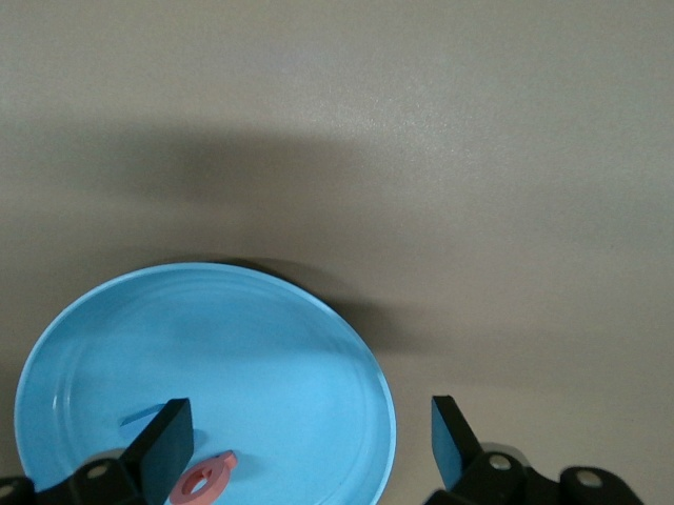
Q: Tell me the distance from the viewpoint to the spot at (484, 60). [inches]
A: ~7.6 inches
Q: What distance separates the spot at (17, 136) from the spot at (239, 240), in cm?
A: ~11.6 centimeters
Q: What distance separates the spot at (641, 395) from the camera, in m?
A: ~0.242 meters
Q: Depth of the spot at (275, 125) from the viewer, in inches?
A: ~7.8 inches
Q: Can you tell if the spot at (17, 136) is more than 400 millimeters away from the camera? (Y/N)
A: N
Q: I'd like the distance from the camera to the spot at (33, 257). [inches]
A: ~8.2 inches
